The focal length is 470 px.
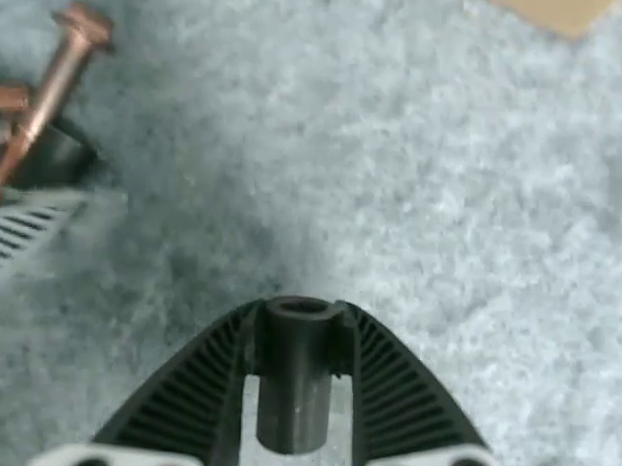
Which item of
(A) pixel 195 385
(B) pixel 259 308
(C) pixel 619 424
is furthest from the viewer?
(C) pixel 619 424

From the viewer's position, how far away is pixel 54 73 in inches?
6.20

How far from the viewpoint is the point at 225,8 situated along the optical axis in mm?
164

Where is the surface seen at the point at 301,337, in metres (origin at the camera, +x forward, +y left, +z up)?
(0.108, 0.002, -0.024)

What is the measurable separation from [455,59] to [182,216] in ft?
0.350

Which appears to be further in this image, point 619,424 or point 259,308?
point 619,424

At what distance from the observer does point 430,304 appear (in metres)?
0.151

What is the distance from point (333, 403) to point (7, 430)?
10.4 centimetres

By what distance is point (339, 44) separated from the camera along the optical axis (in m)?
0.161

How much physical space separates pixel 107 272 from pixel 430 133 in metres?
0.116

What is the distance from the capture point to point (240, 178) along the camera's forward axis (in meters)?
0.157

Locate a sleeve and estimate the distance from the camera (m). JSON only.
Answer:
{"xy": [296, 393], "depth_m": 0.109}

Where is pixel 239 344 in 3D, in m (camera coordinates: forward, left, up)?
(0.104, 0.016, -0.024)

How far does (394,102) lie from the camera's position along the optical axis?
159 millimetres

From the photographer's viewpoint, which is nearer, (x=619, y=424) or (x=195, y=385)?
(x=195, y=385)

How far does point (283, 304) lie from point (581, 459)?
0.357 ft

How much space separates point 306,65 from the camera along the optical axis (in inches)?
6.33

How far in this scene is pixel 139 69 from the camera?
0.163m
